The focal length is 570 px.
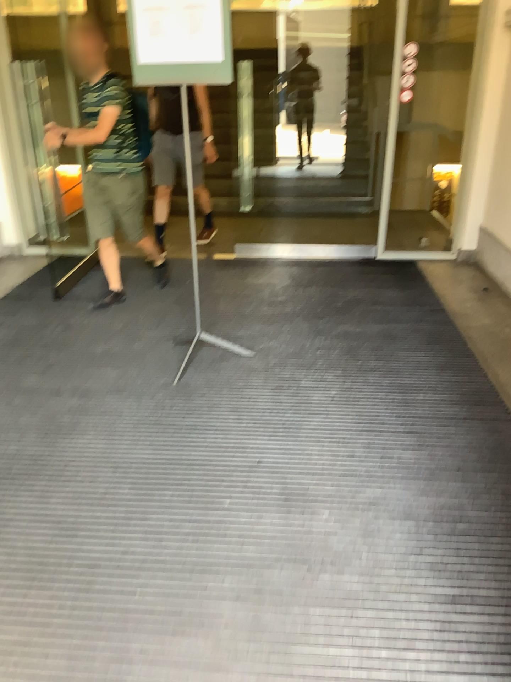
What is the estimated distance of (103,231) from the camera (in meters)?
3.87

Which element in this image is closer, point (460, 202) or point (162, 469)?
point (162, 469)

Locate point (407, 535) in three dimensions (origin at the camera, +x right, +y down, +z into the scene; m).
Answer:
(0.52, 0.69, 1.94)

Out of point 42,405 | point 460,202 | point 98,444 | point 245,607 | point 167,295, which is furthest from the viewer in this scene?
point 460,202

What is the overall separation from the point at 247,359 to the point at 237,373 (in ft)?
0.52

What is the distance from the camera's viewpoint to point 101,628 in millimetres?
1624

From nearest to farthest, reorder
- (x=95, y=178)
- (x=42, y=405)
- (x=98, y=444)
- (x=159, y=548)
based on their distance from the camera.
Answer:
1. (x=159, y=548)
2. (x=98, y=444)
3. (x=42, y=405)
4. (x=95, y=178)

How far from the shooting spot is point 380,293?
411cm

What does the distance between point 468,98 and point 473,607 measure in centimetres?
397

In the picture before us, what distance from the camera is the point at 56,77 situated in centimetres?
366

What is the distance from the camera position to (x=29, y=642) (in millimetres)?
1600

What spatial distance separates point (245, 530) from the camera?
1.98 m

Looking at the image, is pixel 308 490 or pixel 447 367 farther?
pixel 447 367

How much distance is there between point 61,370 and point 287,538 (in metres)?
1.69

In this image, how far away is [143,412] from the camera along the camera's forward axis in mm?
2682

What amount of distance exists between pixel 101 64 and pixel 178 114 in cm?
135

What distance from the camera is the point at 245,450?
2408 mm

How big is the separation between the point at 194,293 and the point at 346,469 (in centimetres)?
138

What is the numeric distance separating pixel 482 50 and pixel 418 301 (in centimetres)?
200

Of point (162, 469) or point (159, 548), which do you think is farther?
point (162, 469)

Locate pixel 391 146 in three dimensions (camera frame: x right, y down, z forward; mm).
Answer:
(1116, -1524, 4637)

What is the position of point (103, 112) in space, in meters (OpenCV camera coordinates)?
(-0.99, -1.45, 3.72)

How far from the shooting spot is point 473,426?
255 cm
